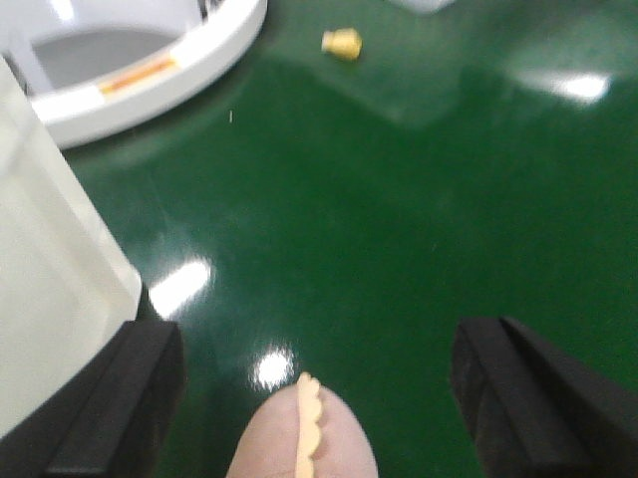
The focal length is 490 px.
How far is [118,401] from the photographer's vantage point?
8.5cm

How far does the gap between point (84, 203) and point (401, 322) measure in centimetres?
22.0

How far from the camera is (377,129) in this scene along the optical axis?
1.569 ft

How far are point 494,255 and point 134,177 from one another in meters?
0.314

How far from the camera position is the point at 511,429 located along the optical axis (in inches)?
3.21

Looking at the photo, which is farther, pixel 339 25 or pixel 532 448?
pixel 339 25

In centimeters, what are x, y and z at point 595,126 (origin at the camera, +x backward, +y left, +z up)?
(-47.5, -26.4, 9.4)

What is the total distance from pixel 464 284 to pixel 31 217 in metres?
0.283

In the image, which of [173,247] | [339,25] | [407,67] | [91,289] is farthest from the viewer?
[339,25]

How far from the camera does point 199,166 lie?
0.449m

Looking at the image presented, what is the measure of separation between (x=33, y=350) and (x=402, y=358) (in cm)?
21.5

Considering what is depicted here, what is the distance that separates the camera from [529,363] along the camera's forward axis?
0.094 metres

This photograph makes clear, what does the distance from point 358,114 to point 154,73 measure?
0.665ft

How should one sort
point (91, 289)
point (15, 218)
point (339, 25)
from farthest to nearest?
point (339, 25), point (91, 289), point (15, 218)

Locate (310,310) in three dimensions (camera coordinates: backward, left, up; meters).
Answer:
(-0.353, 0.007, -0.062)

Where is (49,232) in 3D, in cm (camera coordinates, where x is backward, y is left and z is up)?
(-25.8, 14.1, -0.4)

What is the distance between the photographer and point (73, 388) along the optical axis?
0.283 feet

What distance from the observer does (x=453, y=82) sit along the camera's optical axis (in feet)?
1.716

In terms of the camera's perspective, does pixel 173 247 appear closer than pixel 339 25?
Yes

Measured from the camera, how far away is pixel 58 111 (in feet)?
1.448

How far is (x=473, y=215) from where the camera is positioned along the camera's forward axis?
1.345 ft

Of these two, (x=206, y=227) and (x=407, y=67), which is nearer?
(x=206, y=227)

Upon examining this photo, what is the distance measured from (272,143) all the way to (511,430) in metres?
0.409
